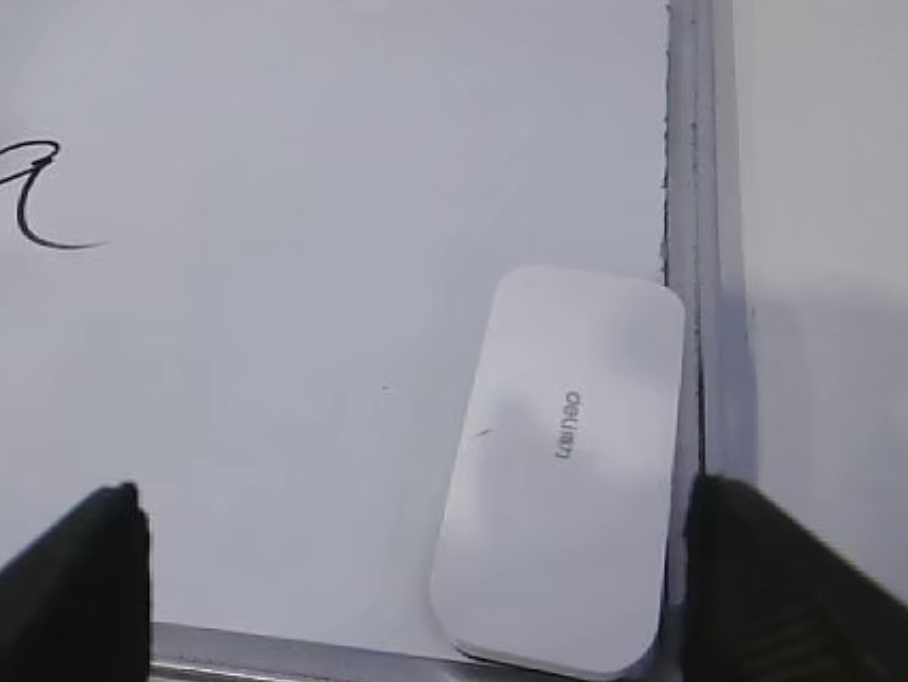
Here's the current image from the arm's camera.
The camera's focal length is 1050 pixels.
the eraser width (real) - 6.3 cm
the eraser camera range - 30.5 cm
